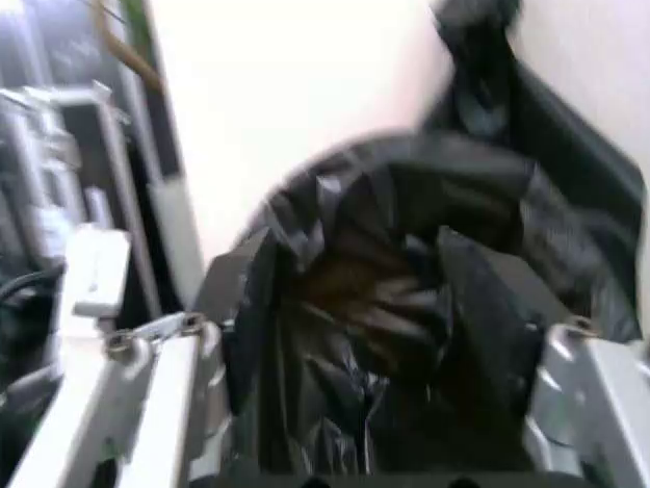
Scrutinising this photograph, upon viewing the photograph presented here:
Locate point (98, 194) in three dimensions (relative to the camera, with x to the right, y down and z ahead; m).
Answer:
(-0.677, -0.112, 0.987)

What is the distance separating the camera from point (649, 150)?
0.33m

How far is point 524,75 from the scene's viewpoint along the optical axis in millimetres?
344

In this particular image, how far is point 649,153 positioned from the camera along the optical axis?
0.33 metres

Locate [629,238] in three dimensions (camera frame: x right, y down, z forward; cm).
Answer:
(26.6, -0.3, 29.4)

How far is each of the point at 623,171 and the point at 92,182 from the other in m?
1.17

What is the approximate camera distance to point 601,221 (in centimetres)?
30.5

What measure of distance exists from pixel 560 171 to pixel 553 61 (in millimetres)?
93

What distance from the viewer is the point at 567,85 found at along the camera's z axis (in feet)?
1.14

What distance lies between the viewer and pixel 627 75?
32.3 centimetres

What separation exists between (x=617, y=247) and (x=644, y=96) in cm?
11.7

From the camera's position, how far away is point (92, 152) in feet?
3.19

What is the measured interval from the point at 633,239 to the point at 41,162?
47.32 inches

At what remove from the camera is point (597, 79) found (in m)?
0.34

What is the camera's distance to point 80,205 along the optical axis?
95.3 centimetres

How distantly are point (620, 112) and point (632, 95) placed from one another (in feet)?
0.04

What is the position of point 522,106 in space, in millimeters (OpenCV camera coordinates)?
(204, -106, 348)
